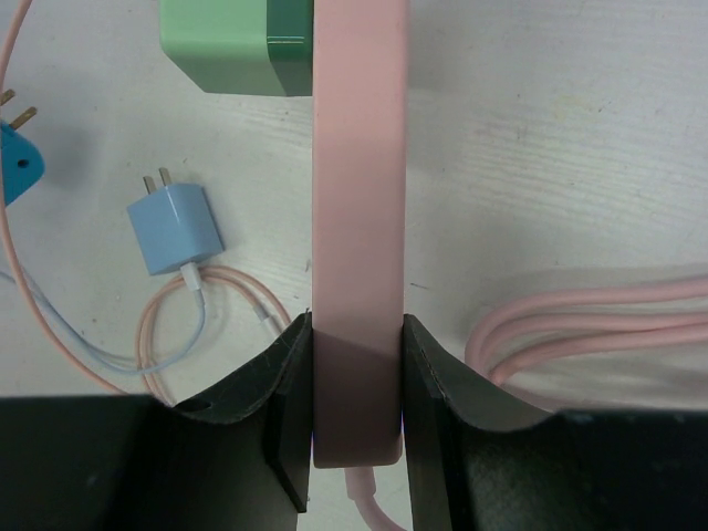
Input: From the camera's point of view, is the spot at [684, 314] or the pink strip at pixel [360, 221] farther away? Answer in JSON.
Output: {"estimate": "spot at [684, 314]"}
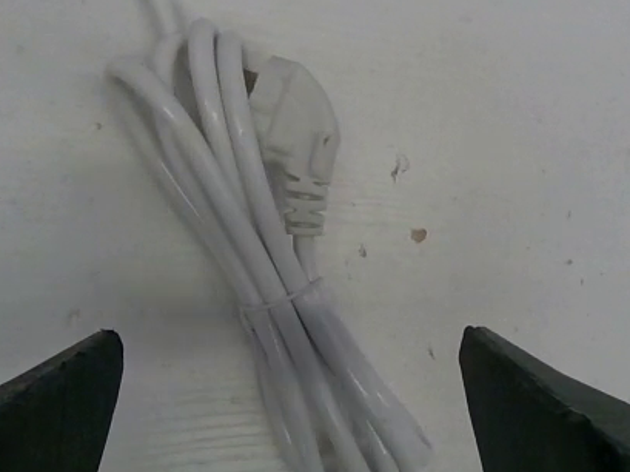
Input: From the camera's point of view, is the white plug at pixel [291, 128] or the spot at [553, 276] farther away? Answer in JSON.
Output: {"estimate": "spot at [553, 276]"}
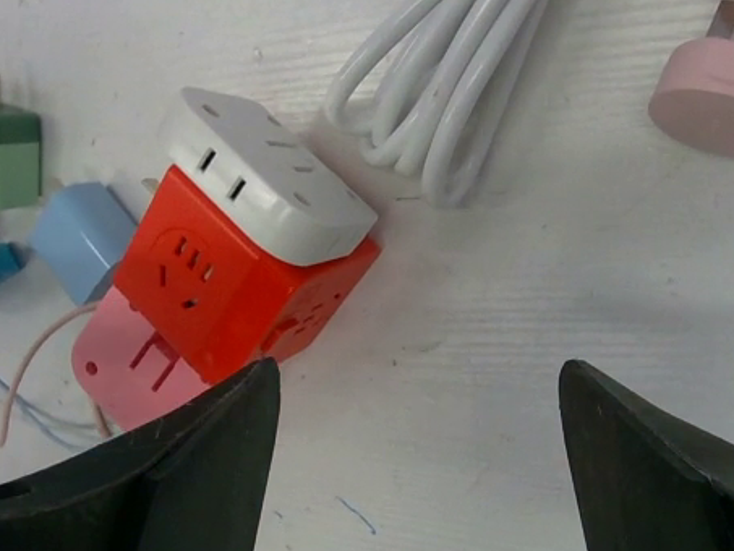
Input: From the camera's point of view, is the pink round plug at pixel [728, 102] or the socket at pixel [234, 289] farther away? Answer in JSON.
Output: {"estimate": "socket"}
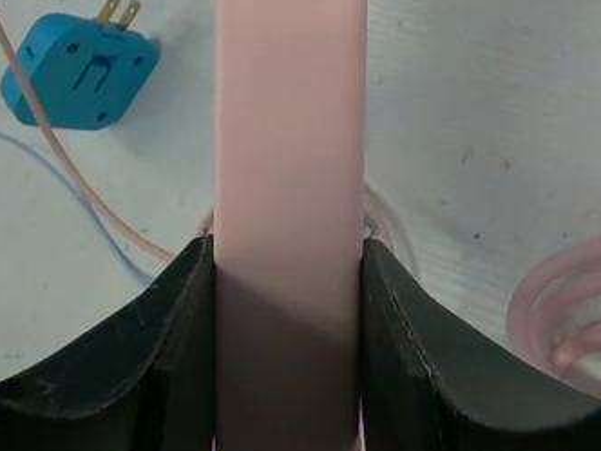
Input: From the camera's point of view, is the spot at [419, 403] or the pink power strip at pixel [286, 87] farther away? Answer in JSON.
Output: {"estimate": "pink power strip at pixel [286, 87]"}
